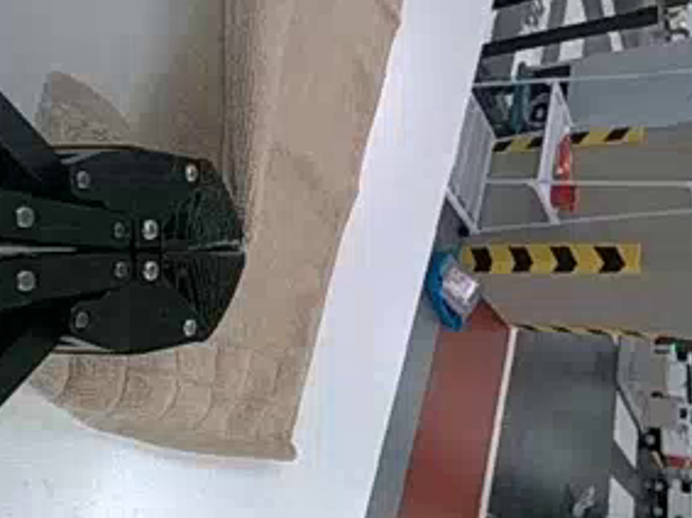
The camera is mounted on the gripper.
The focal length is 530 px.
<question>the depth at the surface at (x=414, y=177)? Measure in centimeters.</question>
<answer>54.9cm</answer>
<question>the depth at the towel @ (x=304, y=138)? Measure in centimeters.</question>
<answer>40.9cm</answer>
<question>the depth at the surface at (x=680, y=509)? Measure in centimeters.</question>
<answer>831.6cm</answer>
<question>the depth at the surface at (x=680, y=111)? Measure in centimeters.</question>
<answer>213.5cm</answer>
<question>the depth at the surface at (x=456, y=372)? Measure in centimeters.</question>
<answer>246.5cm</answer>
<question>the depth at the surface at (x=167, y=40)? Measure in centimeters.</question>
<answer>31.9cm</answer>
